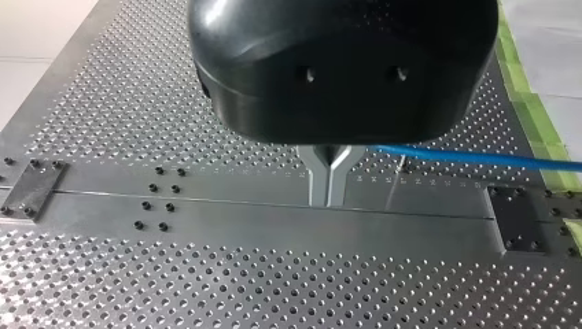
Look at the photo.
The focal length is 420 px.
The z-distance from the camera to pixel (446, 239) is 516 millimeters.
Straight-line distance, pixel (460, 151) to pixel (446, 239): 125 millimeters.
Pixel (460, 151) is at a depth of 562 millimeters.
As far as I can tell, pixel (334, 298) is 463 millimeters from the camera.
The image puts pixel (378, 185) at a depth of 569 millimeters.
The 3D distance between pixel (334, 298) and pixel (378, 185) comes to 177 millimeters.
